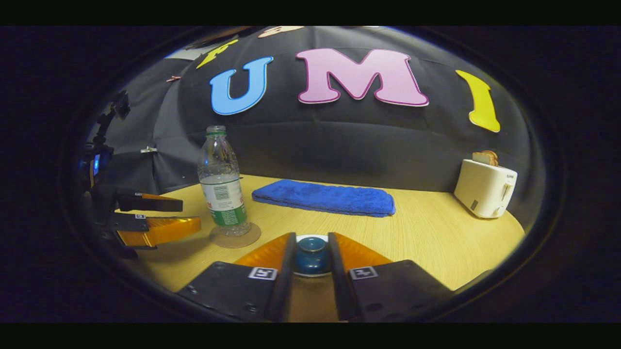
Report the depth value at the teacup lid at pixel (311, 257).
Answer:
11.3 centimetres or so.
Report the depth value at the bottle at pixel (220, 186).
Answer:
17.2 centimetres or so.
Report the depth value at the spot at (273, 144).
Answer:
48.9 centimetres or so.
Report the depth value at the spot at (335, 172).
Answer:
48.3 centimetres or so.
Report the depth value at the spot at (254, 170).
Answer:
59.0 centimetres or so.
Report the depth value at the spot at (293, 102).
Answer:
38.2 centimetres or so.
